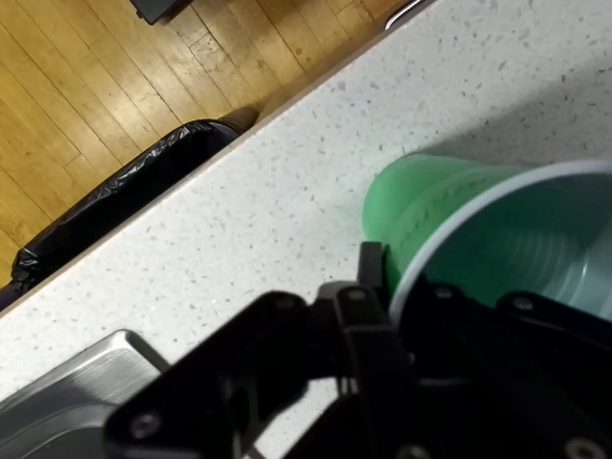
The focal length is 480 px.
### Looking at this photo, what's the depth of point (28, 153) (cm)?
113.7 cm

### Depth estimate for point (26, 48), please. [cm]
104.8 cm

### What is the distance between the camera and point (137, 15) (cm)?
102.0 cm

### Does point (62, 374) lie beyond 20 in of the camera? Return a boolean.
False

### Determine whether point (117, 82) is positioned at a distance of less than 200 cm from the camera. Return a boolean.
True

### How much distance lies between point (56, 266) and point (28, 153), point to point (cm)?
58.1 cm

